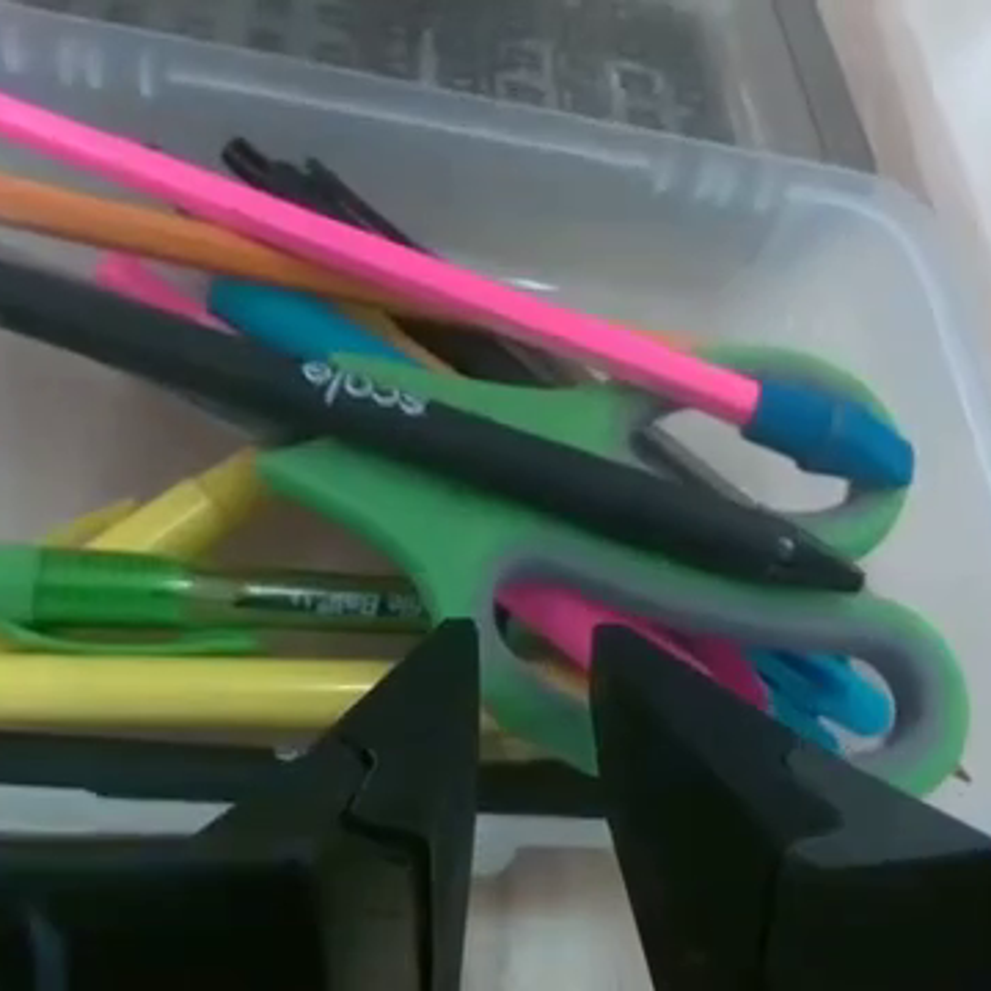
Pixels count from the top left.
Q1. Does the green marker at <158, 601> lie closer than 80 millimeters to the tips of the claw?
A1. Yes

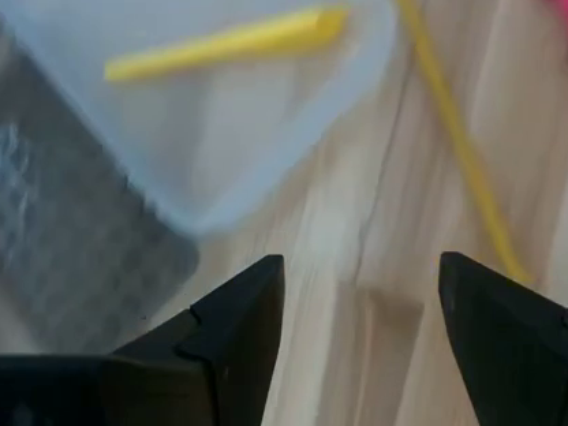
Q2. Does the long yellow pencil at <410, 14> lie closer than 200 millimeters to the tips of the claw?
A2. Yes

